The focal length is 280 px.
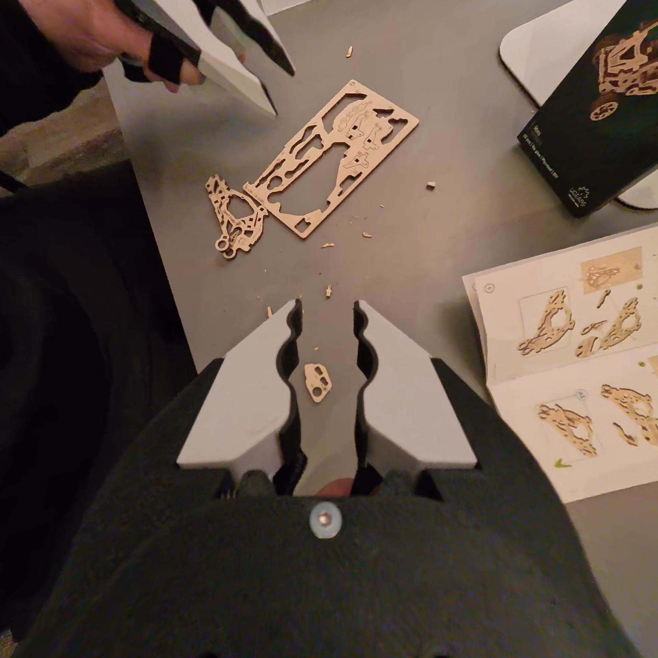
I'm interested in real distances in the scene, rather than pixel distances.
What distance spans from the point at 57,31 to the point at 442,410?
0.37 metres

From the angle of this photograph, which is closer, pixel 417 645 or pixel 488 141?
pixel 417 645

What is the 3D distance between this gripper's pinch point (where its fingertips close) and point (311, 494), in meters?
0.16

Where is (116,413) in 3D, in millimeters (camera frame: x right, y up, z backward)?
(-208, -82, -270)

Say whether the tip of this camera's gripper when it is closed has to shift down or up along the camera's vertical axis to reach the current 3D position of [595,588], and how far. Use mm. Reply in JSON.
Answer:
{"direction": "down", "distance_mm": 57}

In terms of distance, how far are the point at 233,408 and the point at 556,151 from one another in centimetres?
30.7

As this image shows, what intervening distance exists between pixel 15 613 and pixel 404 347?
1.246ft

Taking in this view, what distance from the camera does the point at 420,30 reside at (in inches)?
11.72

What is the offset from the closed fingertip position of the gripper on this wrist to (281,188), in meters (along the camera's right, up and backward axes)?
(-0.048, 0.124, -0.121)

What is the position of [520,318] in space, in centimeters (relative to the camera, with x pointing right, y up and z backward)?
(13.3, 0.8, -19.2)

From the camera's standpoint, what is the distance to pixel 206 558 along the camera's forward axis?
45 millimetres

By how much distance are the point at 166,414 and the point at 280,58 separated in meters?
0.32

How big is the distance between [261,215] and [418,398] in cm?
25.0

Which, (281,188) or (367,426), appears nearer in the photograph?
(367,426)

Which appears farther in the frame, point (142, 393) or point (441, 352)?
point (142, 393)

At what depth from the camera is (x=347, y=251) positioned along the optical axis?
0.26 m

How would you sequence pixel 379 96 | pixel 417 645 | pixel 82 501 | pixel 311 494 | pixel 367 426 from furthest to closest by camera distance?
pixel 379 96 → pixel 82 501 → pixel 311 494 → pixel 367 426 → pixel 417 645

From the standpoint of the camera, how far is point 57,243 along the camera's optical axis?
30.8 centimetres

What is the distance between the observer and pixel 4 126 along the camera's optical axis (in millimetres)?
265

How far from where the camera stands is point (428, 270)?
24.2 cm

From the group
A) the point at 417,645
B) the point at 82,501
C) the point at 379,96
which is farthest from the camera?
the point at 379,96

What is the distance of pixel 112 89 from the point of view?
0.34 metres

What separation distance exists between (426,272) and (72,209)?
0.41 meters

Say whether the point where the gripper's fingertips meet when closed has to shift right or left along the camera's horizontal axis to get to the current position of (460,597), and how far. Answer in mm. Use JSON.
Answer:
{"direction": "right", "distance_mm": 19}

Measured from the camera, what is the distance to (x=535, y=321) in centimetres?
19.3

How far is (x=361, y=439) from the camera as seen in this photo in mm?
77

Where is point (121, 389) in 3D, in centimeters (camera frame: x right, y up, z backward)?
(-20.9, -6.1, -27.8)
